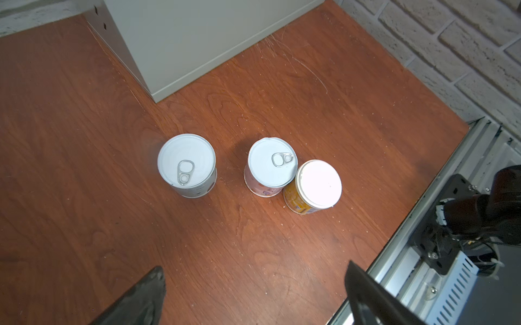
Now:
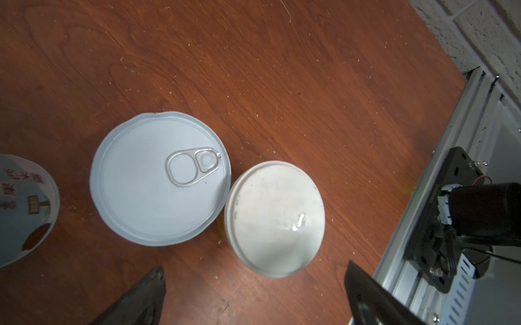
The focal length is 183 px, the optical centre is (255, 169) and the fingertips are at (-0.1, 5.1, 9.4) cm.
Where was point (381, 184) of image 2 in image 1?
[389, 192]
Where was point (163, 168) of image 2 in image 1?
[270, 159]
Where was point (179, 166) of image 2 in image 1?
[276, 159]
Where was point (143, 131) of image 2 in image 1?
[263, 144]
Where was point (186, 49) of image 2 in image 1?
[271, 109]
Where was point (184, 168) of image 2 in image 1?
[278, 160]
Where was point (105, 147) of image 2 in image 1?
[252, 149]
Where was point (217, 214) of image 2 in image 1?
[291, 179]
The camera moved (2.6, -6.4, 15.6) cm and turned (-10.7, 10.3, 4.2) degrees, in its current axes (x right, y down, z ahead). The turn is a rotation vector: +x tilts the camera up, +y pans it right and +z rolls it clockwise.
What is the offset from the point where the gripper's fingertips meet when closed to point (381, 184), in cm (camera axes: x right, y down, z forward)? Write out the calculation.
Match in image 1: (389, 192)
Lens distortion: small
Without the rotation = (389, 192) rotated by (10.7, -10.3, -4.2) degrees = (344, 149)
Shift in x = 344 - 381 = -37 px
Pixels from centre = 344 - 255 = 89 px
Depth = (focal length * move right - pixels from centre * move ahead) / shift = (183 * 2.6 - 89 * 15.6) / (-37) = (475.8 - 1388.4) / (-37) = -912.6 / (-37) = 24.7 cm
Right of the camera: about 17.1 cm
Down from the camera: about 1.9 cm
Offset = (right, down, depth) - fingertips = (17.1, 1.9, 24.7) - (-0.1, 5.1, 9.4) = (17.2, -3.2, 15.3) cm
Would the fingertips close on that exact spot? no
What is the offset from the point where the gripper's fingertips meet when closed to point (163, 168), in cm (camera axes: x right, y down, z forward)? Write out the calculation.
Match in image 1: (270, 159)
Lens distortion: small
Without the rotation = (270, 159) rotated by (10.7, -10.3, -4.2) degrees = (235, 124)
Shift in x = 235 - 163 = 72 px
Pixels from centre = 235 - 255 = -20 px
Depth = (focal length * move right - pixels from centre * move ahead) / shift = (183 * 2.6 - (-20) * 15.6) / 72 = (475.8 - (-312)) / 72 = 787.8 / 72 = 10.9 cm
Right of the camera = (x - centre x) * depth / focal length = (163 - 255) * 10.9 / 183 = -5.5 cm
Down from the camera = (y - centre y) * depth / focal length = (168 - 169) * 10.9 / 183 = -0.1 cm
Offset = (right, down, depth) - fingertips = (-5.5, -0.1, 10.9) - (-0.1, 5.1, 9.4) = (-5.4, -5.2, 1.5) cm
Would the fingertips close on that exact spot? no
